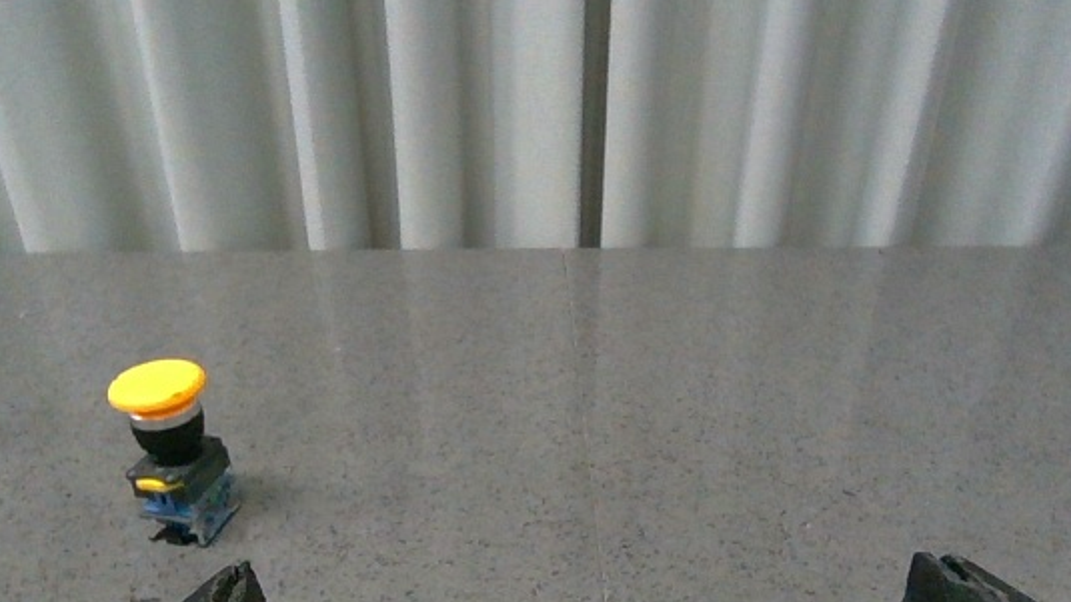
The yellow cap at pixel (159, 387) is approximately 38 mm in width.
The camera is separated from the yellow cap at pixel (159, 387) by 326 mm.
